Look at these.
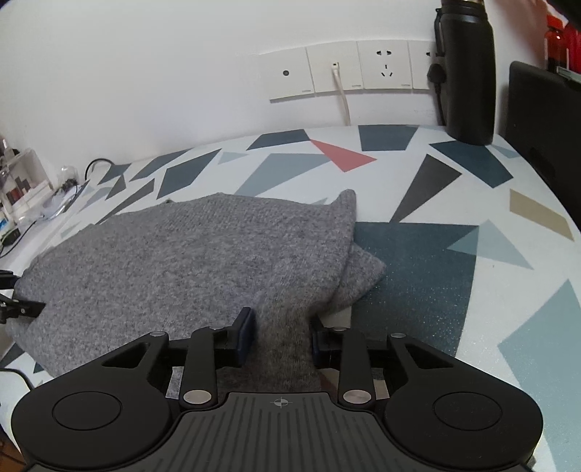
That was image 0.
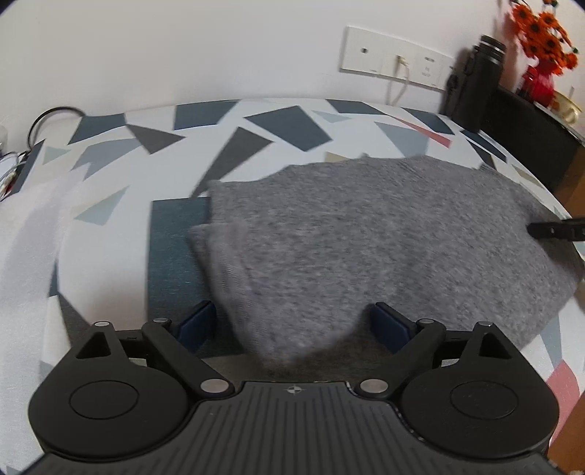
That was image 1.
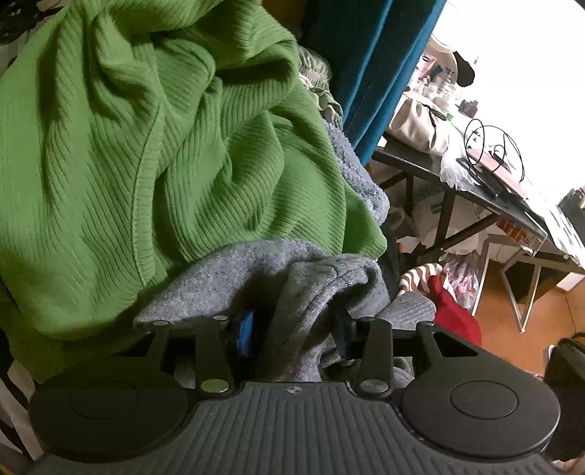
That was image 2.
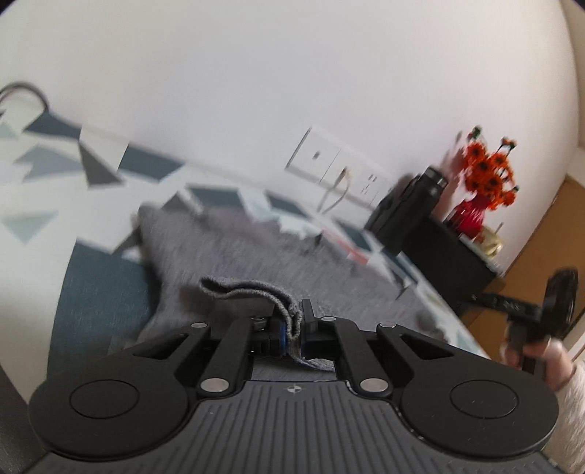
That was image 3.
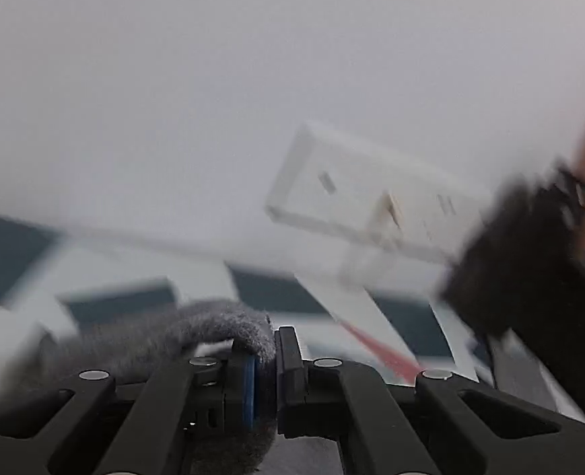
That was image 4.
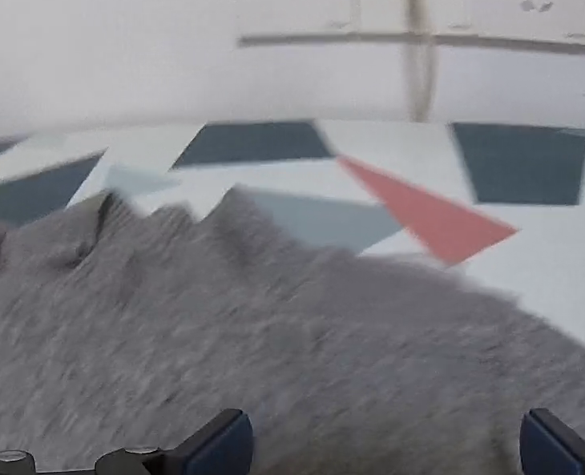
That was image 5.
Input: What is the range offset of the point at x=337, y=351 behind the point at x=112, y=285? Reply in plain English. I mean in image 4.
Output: Estimated 7.3 cm.
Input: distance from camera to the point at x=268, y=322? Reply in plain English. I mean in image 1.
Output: Estimated at 12.4 cm.
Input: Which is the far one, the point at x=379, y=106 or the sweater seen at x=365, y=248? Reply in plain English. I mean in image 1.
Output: That's the point at x=379, y=106.
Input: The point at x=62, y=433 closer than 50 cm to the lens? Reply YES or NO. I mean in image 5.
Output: YES
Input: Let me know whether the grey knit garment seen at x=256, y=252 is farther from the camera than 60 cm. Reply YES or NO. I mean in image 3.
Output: NO
